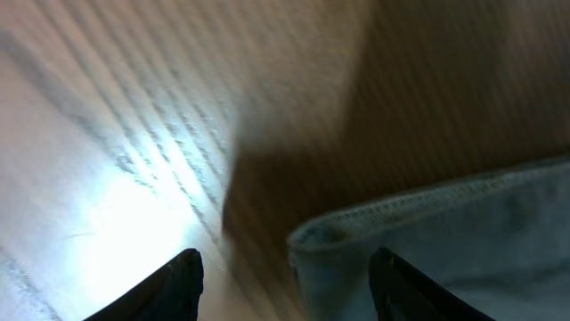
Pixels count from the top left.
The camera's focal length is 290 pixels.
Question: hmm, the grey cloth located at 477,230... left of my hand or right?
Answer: right

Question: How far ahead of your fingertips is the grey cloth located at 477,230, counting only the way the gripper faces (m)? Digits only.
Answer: 0.027

